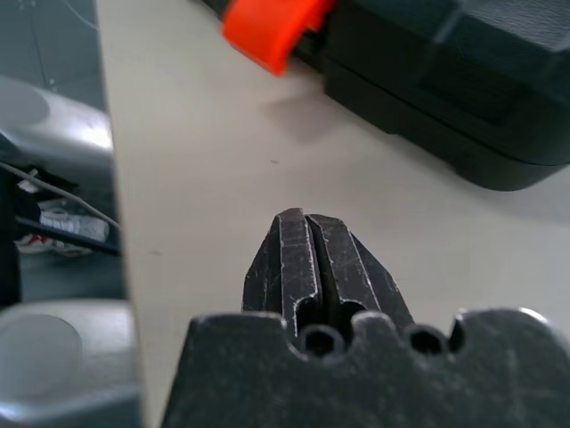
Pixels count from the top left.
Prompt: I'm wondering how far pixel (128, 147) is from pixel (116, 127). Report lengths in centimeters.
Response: ~2.0 cm.

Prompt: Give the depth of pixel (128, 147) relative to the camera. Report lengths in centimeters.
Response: ~19.1 cm.

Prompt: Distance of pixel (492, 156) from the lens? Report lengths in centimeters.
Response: ~15.7 cm.

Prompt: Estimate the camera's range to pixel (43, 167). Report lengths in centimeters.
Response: ~36.0 cm.

